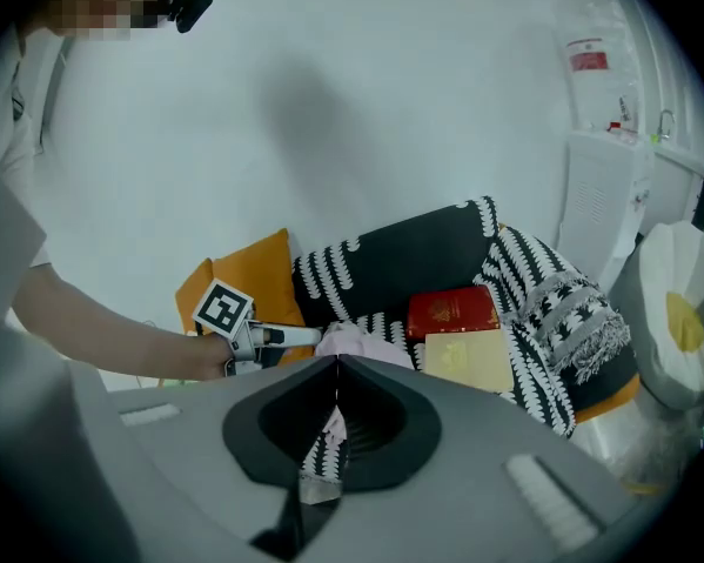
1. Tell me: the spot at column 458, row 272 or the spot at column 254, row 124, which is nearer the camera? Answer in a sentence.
That would be the spot at column 254, row 124.
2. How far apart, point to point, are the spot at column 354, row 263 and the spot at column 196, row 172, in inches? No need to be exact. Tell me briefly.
Looks like 27 inches.
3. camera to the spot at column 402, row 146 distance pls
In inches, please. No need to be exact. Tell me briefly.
Around 17 inches.
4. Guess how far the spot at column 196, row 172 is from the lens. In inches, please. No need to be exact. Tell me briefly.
Approximately 18 inches.
